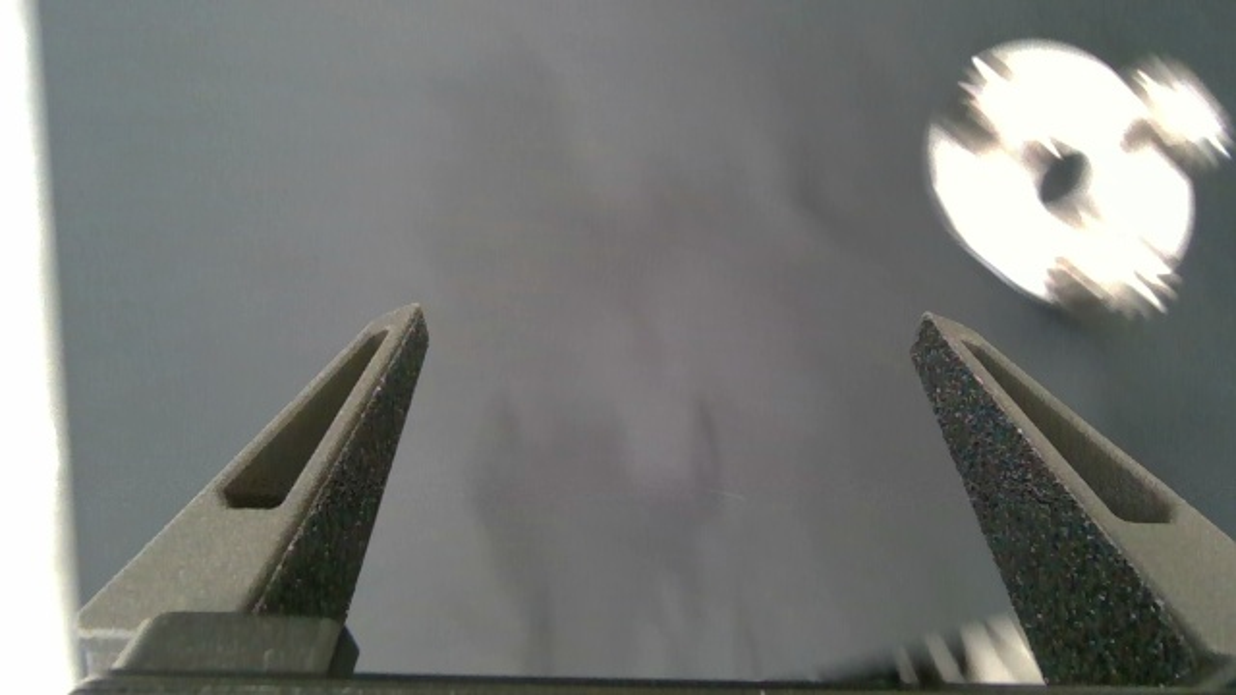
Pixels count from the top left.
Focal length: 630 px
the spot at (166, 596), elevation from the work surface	27.3 cm.
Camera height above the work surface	34.3 cm.
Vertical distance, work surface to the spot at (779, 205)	0.0 cm.
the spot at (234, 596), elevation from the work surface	27.3 cm.
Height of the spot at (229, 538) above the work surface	26.7 cm.
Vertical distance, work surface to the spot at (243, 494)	25.9 cm.
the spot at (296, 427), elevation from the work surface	25.0 cm.
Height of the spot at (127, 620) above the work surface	27.6 cm.
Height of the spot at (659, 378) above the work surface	0.0 cm.
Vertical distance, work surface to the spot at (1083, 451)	25.9 cm.
